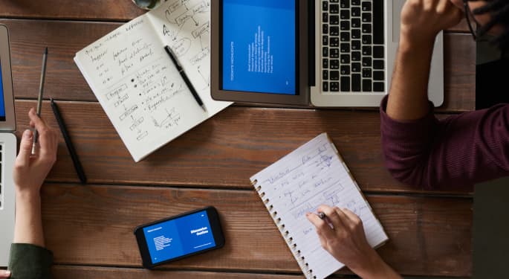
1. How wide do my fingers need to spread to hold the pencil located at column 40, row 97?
0.3 inches
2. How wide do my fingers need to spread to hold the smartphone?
2.7 inches
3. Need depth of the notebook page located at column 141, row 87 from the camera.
47.7 inches
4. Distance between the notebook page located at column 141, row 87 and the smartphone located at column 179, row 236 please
10.0 inches
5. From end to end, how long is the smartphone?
5.4 inches
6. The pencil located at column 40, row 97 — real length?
6.9 inches
